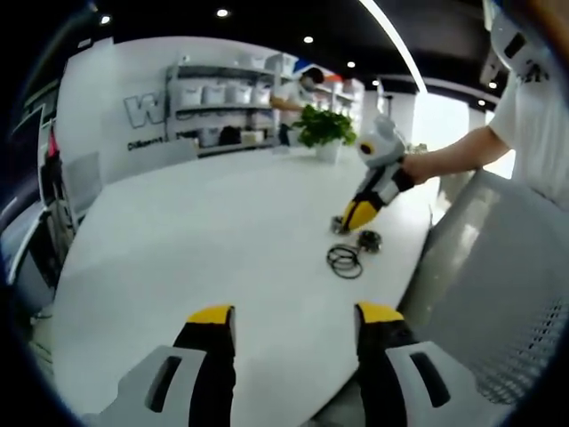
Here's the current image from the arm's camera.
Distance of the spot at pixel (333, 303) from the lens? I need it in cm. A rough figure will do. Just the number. 19
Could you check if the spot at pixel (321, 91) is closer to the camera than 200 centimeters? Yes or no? no
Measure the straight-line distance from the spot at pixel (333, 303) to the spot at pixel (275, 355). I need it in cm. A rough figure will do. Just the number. 9
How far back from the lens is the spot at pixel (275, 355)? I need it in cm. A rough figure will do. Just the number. 14
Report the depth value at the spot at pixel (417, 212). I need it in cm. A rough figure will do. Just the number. 42
